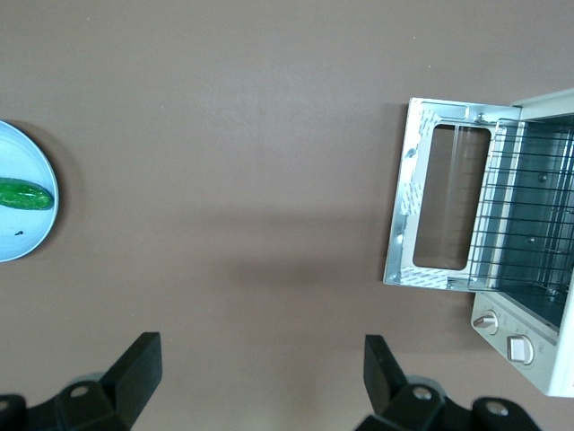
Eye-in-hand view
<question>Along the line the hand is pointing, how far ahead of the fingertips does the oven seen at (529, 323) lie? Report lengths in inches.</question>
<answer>11.0 inches</answer>
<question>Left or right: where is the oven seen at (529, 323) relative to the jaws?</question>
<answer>Right</answer>
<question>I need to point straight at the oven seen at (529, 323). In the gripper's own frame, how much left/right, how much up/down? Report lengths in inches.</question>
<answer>12.5 inches to the right, then 4.8 inches down</answer>
